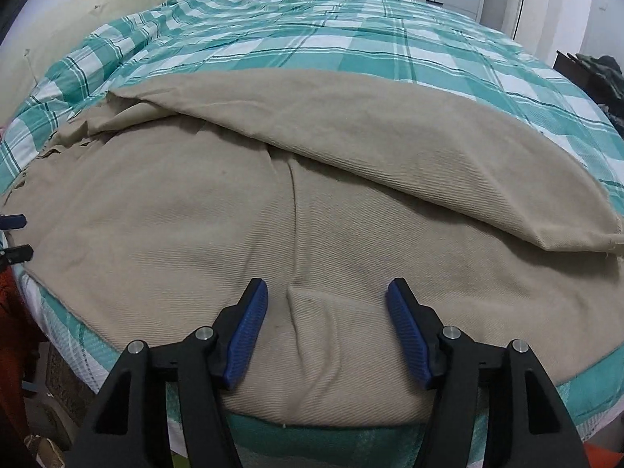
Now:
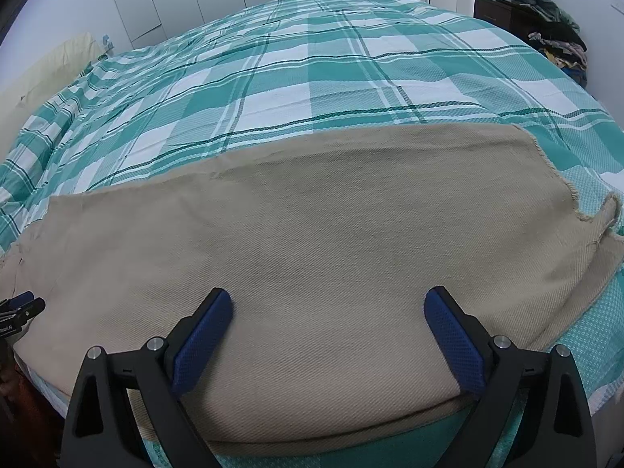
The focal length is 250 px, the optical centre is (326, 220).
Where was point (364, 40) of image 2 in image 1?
[496, 72]
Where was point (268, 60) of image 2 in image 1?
[419, 55]
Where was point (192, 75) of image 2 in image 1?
[327, 36]
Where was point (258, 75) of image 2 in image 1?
[418, 66]
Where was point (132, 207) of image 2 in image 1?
[325, 135]
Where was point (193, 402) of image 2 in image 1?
on the gripper
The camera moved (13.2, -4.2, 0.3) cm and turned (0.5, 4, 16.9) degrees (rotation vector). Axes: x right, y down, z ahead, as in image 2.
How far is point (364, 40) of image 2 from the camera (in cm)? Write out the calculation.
Match in image 1: (496, 72)
Lens distortion: too large to triangulate
Estimated depth ≈ 32.7 cm
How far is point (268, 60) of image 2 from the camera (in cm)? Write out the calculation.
Match in image 1: (419, 55)
Lens distortion: too large to triangulate
Estimated depth ≈ 32.0 cm
